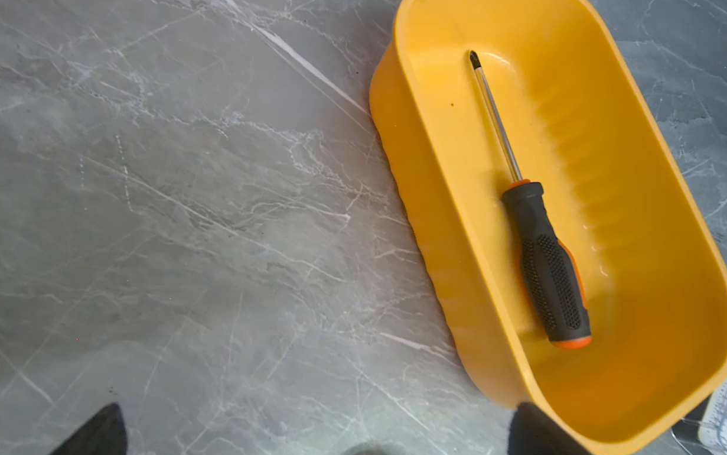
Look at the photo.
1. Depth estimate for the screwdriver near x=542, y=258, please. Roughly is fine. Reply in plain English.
The image puts the screwdriver near x=542, y=258 at a depth of 27 cm.
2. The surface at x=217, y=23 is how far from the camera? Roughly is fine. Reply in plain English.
From where the picture was taken, the surface at x=217, y=23 is about 23 cm away.
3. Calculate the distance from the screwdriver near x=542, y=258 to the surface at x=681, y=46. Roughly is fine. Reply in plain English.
distance from the screwdriver near x=542, y=258 to the surface at x=681, y=46 is roughly 32 cm
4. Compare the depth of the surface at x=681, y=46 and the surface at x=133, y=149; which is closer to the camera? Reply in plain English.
Between the surface at x=681, y=46 and the surface at x=133, y=149, the one closer to the camera is the surface at x=133, y=149.
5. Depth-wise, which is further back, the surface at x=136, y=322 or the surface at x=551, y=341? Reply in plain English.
Comparing the surface at x=551, y=341 and the surface at x=136, y=322, the more distant object is the surface at x=551, y=341.
